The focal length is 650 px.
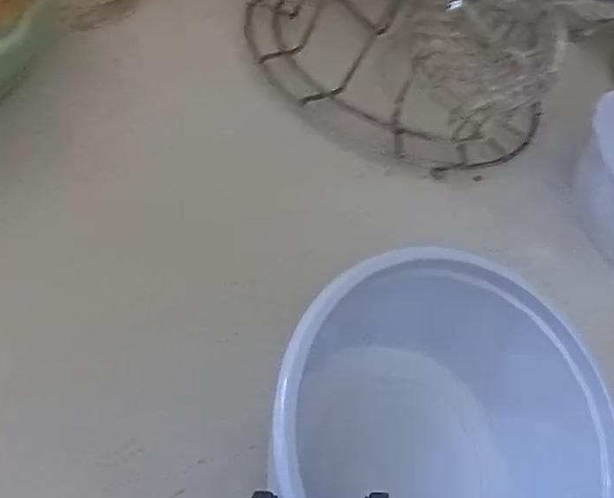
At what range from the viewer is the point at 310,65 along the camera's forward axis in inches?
12.78

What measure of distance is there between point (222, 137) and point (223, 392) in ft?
0.386

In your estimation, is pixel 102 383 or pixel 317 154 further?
pixel 317 154

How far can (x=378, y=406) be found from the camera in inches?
7.71

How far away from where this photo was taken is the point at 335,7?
14.15 inches

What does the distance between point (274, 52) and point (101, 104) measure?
92mm

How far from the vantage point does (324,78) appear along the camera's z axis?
323 mm

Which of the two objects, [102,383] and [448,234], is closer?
[102,383]

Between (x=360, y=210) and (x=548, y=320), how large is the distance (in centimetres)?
10.8

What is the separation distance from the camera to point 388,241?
277mm

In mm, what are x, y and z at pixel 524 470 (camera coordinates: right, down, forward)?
(71, 70, 196)

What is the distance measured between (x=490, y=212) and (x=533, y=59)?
82 millimetres

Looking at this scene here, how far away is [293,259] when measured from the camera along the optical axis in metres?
0.259

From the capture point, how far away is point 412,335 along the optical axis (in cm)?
20.1

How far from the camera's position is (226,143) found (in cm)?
28.3

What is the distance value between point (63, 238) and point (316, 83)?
14.5 cm

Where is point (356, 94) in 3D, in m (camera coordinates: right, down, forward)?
(0.024, -0.077, 0.322)

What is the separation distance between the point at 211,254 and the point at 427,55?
117 mm

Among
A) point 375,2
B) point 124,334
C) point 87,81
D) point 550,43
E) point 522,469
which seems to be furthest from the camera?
point 375,2

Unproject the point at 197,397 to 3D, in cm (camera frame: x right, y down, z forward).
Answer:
(-3.7, 5.0, 21.7)

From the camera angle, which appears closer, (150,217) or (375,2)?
(150,217)

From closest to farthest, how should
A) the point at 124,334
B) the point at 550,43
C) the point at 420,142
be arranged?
the point at 124,334 < the point at 550,43 < the point at 420,142

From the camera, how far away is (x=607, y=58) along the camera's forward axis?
1.421 feet
